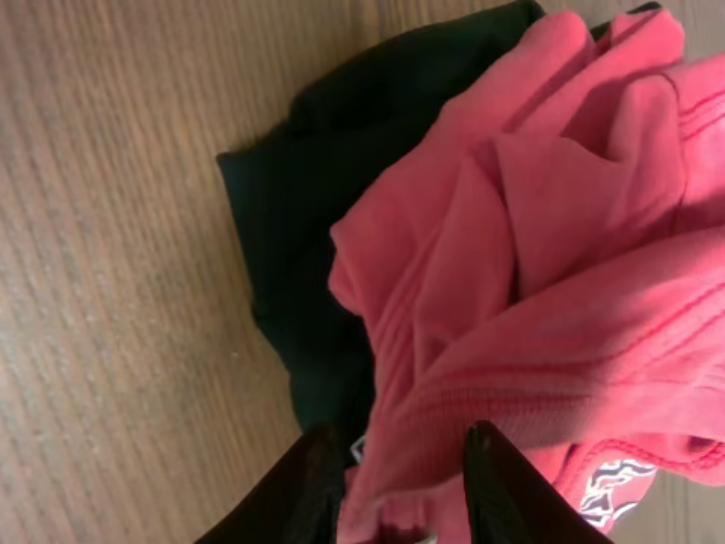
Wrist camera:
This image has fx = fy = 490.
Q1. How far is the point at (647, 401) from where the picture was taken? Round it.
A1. approximately 11 cm

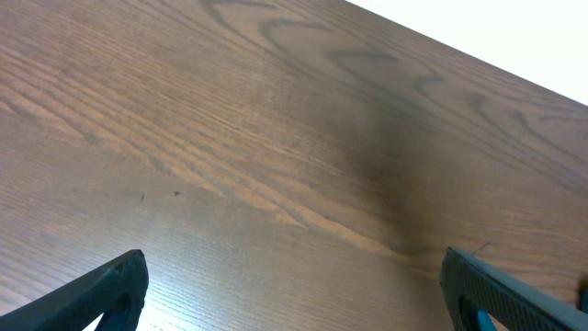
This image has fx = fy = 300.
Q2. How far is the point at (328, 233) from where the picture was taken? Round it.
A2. approximately 37 cm

